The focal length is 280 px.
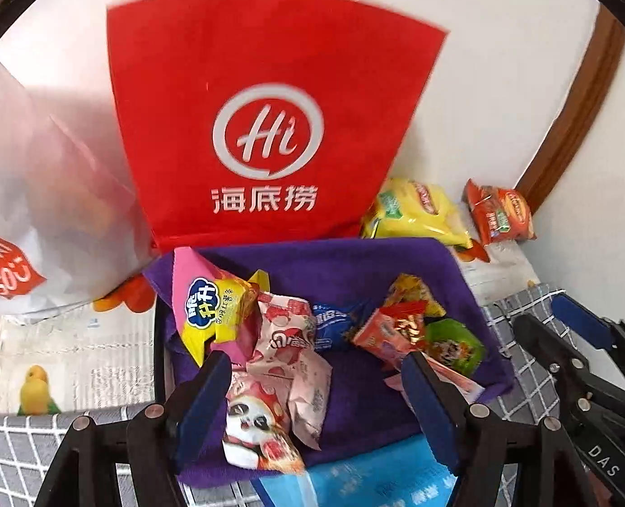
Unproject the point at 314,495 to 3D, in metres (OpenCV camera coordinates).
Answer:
(0.001, 0.152, 0.126)

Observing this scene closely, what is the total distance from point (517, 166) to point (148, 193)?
2.102ft

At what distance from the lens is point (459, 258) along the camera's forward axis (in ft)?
1.239

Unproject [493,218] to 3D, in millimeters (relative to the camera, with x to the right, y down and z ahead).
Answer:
(314, -68, 410)

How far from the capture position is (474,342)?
20.8 centimetres

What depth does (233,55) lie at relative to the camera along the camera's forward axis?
139 mm

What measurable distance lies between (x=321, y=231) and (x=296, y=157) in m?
0.094

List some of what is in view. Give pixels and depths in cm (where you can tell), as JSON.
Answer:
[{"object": "white plastic bag", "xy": [28, 195]}, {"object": "purple-lined bin", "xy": [367, 258], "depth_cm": 31.4}, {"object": "red paper bag", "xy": [268, 118], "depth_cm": 18.4}]

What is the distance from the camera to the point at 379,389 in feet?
0.753

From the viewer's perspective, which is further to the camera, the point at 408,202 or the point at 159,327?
the point at 408,202

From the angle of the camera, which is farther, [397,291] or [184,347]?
[397,291]

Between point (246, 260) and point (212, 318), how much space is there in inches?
3.69

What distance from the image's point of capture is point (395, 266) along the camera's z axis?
324 millimetres

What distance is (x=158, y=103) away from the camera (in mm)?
148

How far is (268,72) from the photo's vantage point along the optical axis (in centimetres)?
15.5

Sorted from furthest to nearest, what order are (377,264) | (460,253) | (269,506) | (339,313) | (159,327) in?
(460,253) → (377,264) → (339,313) → (159,327) → (269,506)

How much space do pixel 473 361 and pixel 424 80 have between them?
0.798 ft

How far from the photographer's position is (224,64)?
0.466 ft
